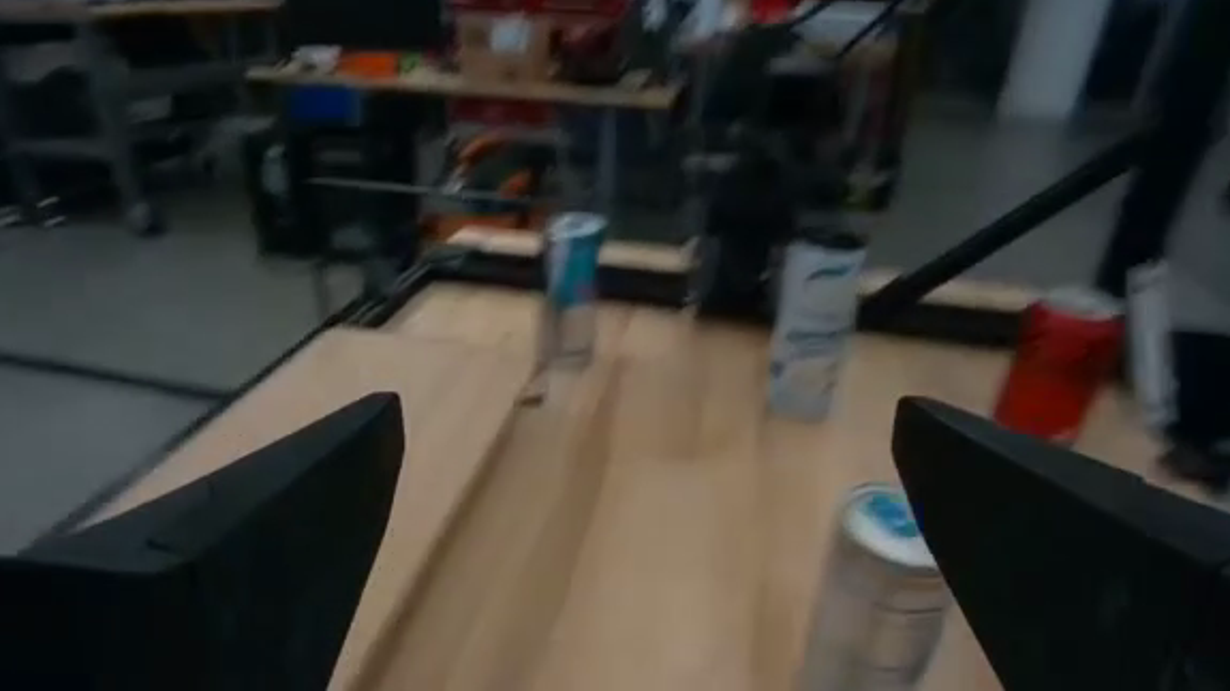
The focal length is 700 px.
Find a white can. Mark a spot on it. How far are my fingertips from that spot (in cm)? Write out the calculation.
Where the fingertips would meet: at (669, 434), depth: about 11.0 cm
White can: at (820, 274), depth: about 53.3 cm
Ahead = object depth - fingertip depth = 53.3 - 11.0 = 42.3 cm
Right of the fingertips: about 15.6 cm
Down from the fingertips: about -4.9 cm
Straight-line distance = sqrt(ahead^2 + right^2 + down^2) = sqrt(42.3^2 + 15.6^2 + (-4.9)^2) = 45.4 cm
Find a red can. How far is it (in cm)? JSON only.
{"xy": [1072, 324], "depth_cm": 51.6}
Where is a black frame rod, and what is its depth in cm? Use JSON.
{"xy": [1109, 165], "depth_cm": 63.1}
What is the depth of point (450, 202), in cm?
291.2
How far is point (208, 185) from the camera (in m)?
4.661
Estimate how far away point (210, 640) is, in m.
0.061
